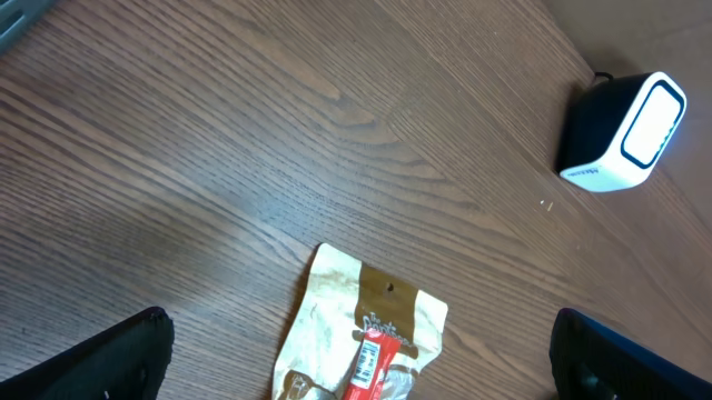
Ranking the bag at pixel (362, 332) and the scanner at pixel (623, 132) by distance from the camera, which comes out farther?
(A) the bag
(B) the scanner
(B)
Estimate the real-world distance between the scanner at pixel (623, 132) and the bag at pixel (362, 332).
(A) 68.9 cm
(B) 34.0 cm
(B)
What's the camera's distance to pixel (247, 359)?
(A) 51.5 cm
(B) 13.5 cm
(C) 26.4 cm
(C)
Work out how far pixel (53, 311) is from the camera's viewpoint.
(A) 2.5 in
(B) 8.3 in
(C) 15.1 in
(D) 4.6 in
(B)
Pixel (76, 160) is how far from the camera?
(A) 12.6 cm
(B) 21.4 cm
(B)
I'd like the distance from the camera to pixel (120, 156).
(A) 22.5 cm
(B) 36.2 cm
(A)
